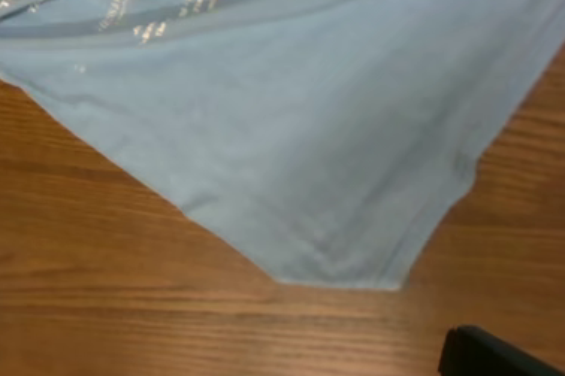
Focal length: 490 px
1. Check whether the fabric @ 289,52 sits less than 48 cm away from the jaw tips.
Yes.
